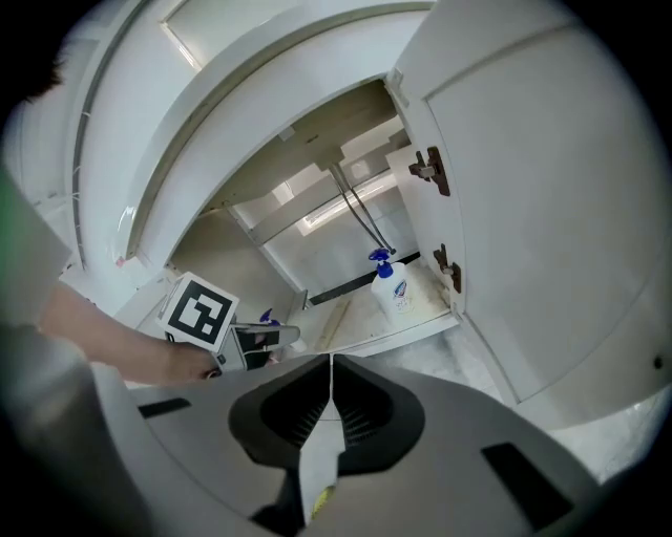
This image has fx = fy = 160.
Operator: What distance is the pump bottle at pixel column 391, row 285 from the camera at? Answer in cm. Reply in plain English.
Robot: It's roughly 30.4 centimeters from the lens.
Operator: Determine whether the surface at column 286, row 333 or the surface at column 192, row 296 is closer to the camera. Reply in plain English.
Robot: It looks like the surface at column 192, row 296 is nearer.
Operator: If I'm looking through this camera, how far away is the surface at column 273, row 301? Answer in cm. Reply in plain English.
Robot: Roughly 61.6 centimeters from the viewpoint.
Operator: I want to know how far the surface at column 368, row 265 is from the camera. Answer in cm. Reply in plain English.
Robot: The surface at column 368, row 265 sits about 78.3 centimeters away.
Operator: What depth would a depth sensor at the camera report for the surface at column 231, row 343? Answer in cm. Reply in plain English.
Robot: About 14.8 centimeters from the camera.
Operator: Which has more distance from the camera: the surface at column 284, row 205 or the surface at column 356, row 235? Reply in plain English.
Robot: The surface at column 356, row 235 is more distant.
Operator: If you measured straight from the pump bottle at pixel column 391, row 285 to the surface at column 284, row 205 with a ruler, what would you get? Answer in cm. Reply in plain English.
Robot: Somewhere around 51.2 centimeters.
